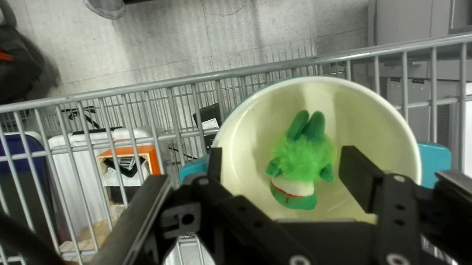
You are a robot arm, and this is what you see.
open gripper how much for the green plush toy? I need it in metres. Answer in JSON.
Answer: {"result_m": 0.046}
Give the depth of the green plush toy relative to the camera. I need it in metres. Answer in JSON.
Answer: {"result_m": 0.189}
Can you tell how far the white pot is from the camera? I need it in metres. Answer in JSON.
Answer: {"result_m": 0.175}
